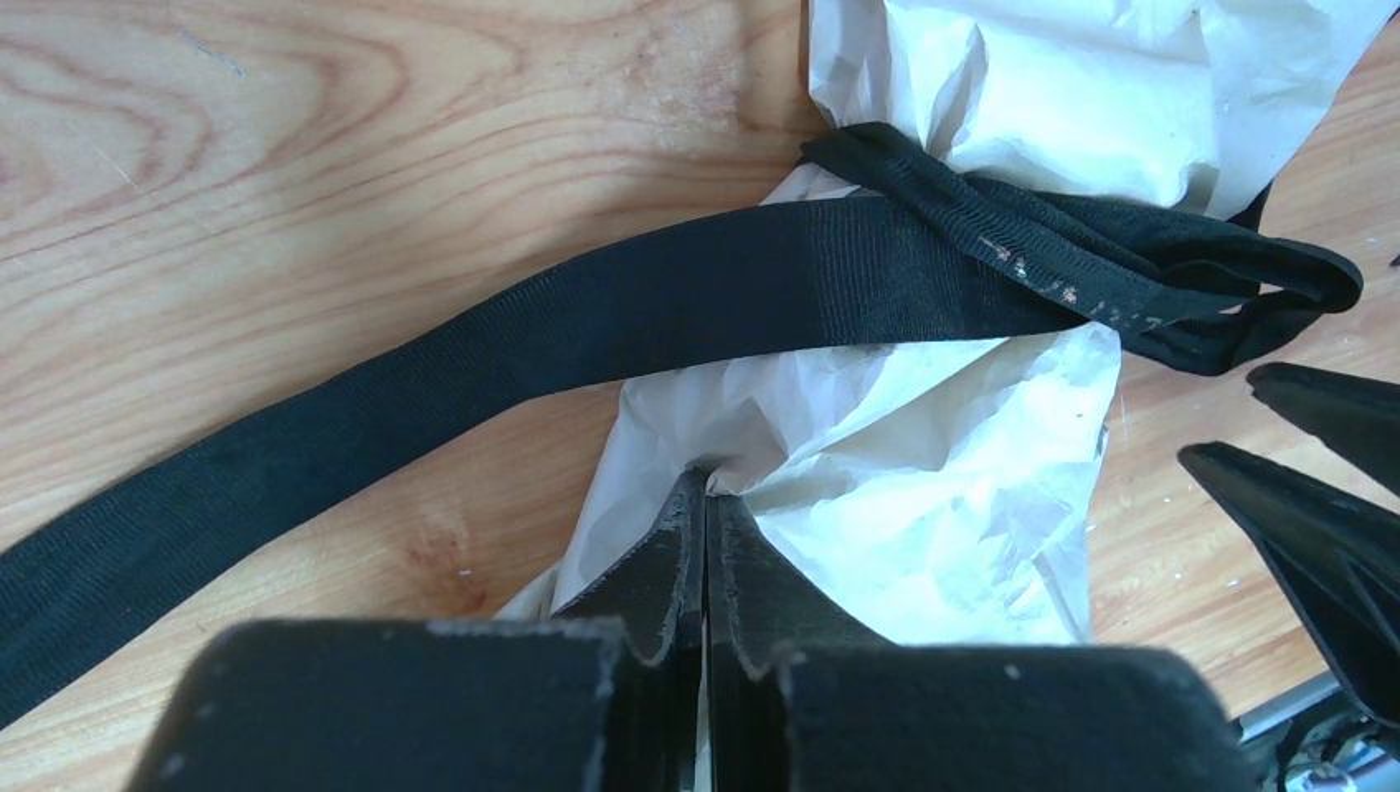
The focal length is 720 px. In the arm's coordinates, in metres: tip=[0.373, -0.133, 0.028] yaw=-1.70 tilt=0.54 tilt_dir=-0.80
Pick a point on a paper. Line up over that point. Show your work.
Paper: at (907, 454)
Spot straight below the gripper: (679, 443)
Gap right in the picture: about 0.035 m
Gap up in the picture: about 0.012 m
Picture right, in the arm's axes = (cos(yaw), sin(yaw)) = (cos(-1.70), sin(-1.70)) = (-0.129, -0.992)
Picture up, in the arm's axes = (-sin(yaw), cos(yaw)) = (0.992, -0.129)
Move = gap right * picture right + gap up * picture up = 0.035 * (-0.129, -0.992) + 0.012 * (0.992, -0.129) = (0.007, -0.036) m
Target = tip + move = (0.373, -0.133) + (0.007, -0.036) = (0.380, -0.169) m
Length of the move = sqrt(0.007^2 + (-0.036)^2) = 0.037 m
Already lined up (within 0.02 m)? 0.037 >= 0.02, so no
